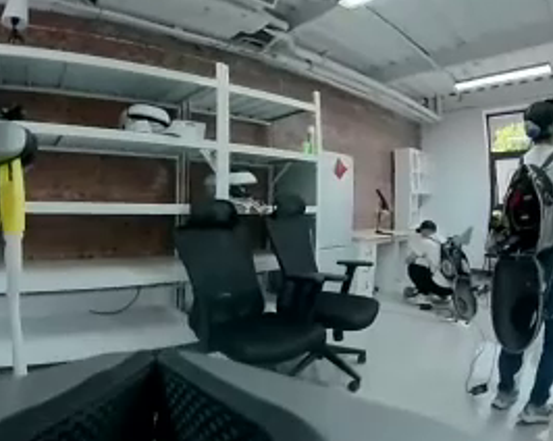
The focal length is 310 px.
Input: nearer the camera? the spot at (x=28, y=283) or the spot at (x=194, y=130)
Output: The spot at (x=28, y=283)
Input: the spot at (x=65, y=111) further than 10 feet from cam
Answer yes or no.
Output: No
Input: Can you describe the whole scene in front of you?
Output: I'm in a workshop-like room with a brick wall, white metal shelves and two black office chairs. One person is crouching near some equipment towards the back, and another is standing at the right edge of my view. A window and a ceiling light brighten the far side of the room.
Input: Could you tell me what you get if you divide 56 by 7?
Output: 56 divided by 7 is 8.
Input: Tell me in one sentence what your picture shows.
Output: It shows a room with mostly empty white shelves against a brick wall, black office chairs, and two people on the right-hand side.
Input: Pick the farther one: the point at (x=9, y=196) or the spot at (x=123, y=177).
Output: The spot at (x=123, y=177)
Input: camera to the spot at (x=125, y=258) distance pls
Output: About 7.1 feet
